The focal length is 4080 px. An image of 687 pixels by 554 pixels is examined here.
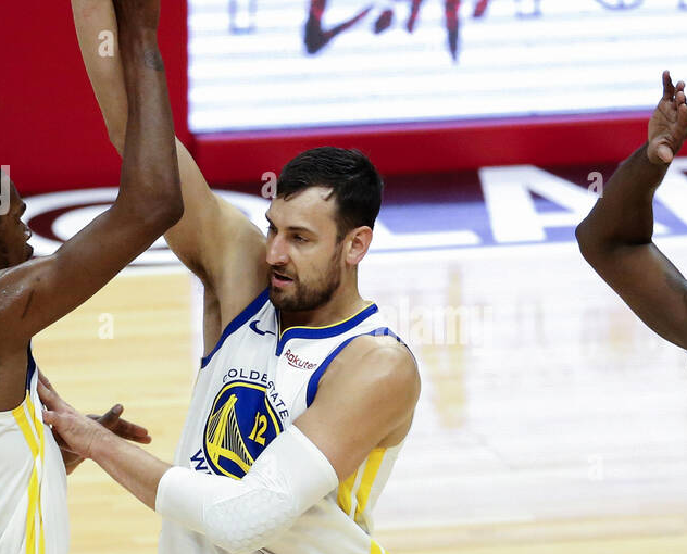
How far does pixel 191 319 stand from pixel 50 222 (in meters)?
2.13

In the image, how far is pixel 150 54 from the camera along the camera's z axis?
7585 mm

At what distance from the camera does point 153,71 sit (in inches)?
297

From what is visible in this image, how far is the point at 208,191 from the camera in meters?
8.45

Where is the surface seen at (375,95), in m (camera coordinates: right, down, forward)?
(0.18, -1.01, 22.71)

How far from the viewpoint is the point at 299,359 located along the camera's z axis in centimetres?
787

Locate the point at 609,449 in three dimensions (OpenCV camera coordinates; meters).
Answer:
(1.02, 0.66, 15.66)

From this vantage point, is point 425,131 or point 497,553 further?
point 425,131

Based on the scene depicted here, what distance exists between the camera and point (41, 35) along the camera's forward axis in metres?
21.5

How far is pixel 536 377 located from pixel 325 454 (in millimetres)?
9686

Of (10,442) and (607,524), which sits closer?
(10,442)

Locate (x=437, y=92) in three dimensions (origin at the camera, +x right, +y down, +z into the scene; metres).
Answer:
(0.53, -1.03, 22.84)

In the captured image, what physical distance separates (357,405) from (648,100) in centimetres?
1567

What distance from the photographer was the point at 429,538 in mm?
14174

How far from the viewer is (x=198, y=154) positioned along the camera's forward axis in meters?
22.2

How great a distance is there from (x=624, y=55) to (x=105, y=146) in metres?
3.10

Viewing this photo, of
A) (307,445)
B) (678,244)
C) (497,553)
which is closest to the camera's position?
(307,445)

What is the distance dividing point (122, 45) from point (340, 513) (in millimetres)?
993

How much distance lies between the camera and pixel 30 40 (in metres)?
21.5

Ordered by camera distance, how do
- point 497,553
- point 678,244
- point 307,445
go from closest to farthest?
point 307,445 < point 497,553 < point 678,244

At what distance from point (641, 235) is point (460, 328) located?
31.9 feet

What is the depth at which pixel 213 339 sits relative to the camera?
828 centimetres

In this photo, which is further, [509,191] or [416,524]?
[509,191]
